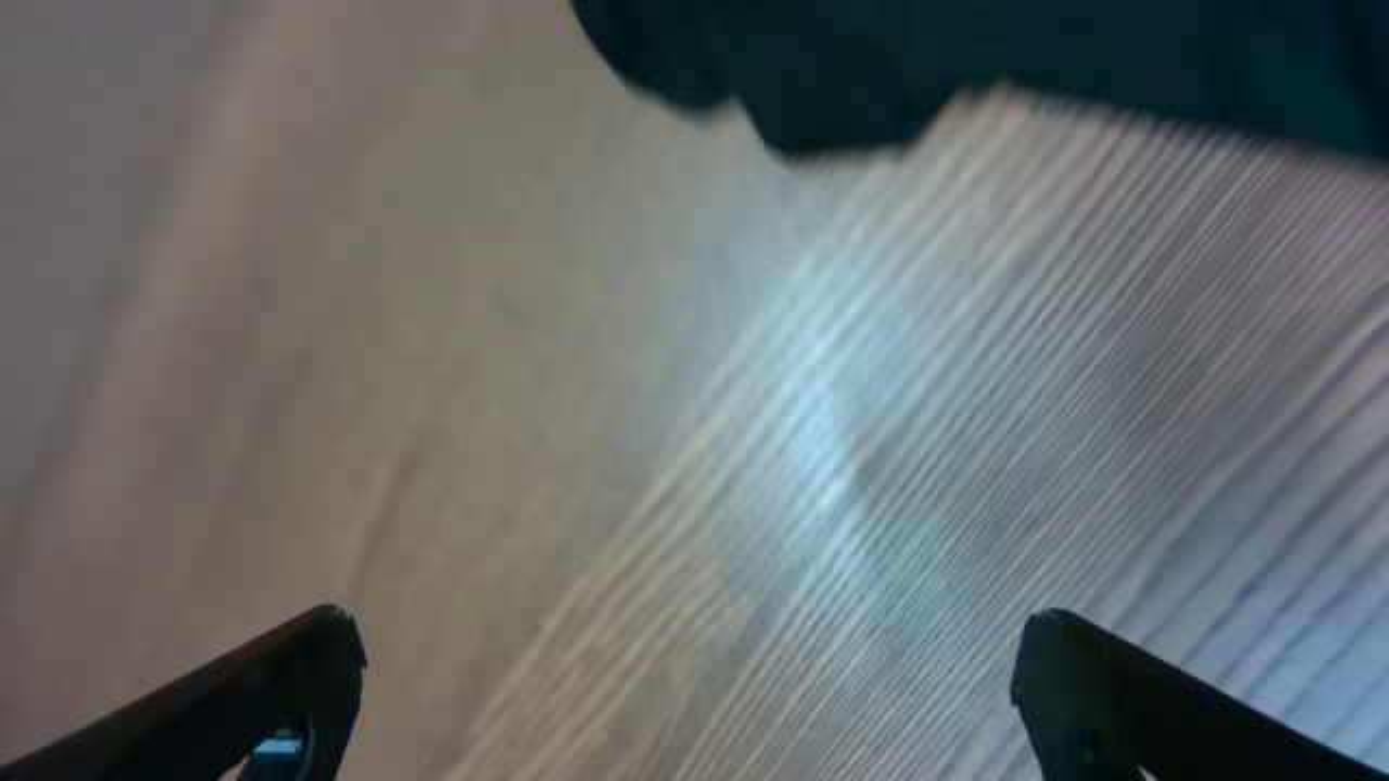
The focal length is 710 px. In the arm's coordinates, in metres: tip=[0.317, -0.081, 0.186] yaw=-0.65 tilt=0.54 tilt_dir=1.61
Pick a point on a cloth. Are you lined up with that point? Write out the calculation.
Cloth: pixel (840, 68)
Where the gripper would land: (868, 467)
Error right in the image ≈ -0.010 m
Error up in the image ≈ 0.155 m
Image right, in the arm's axes = (cos(yaw), sin(yaw)) = (cos(-0.65), sin(-0.65)) = (0.796, -0.605)
Image up, in the arm's axes = (-sin(yaw), cos(yaw)) = (0.605, 0.796)
Move = error right · image right + error up · image up = -0.010 · (0.796, -0.605) + 0.155 · (0.605, 0.796) = (0.086, 0.129) m
New position = tip + move = (0.317, -0.081) + (0.086, 0.129) = (0.403, 0.048) m
Length of the move = √(0.086² + 0.129²) = 0.155 m
Lined up (within 0.02 m)? 0.155 ≥ 0.02, so no
